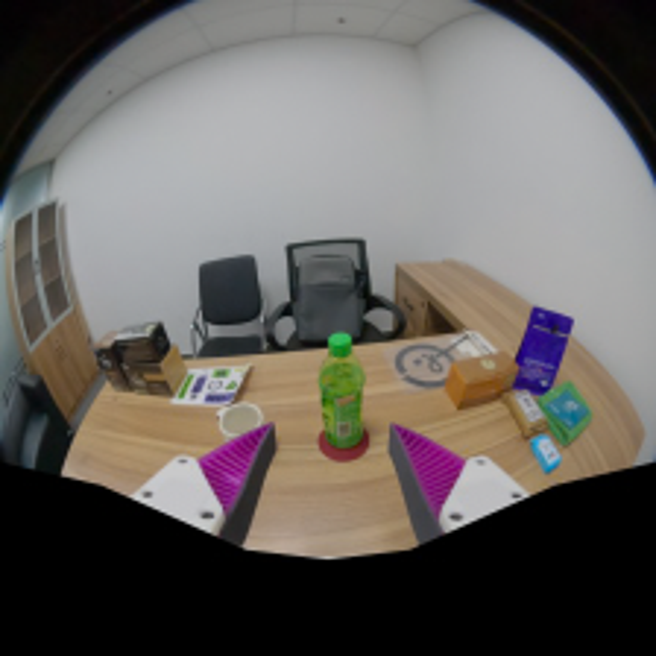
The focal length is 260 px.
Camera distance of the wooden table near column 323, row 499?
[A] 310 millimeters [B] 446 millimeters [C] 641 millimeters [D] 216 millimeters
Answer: [A] 310 millimeters
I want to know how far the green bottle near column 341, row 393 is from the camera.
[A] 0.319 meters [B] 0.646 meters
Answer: [A] 0.319 meters
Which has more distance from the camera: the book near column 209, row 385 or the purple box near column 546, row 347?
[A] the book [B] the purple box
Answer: [A] the book
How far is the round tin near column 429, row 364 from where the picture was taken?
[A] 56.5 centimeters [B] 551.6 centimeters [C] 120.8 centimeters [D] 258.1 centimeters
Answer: [A] 56.5 centimeters
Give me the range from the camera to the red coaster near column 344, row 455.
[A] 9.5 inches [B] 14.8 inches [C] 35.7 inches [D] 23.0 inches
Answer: [B] 14.8 inches
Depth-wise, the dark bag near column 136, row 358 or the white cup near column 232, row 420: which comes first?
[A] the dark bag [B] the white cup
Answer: [B] the white cup
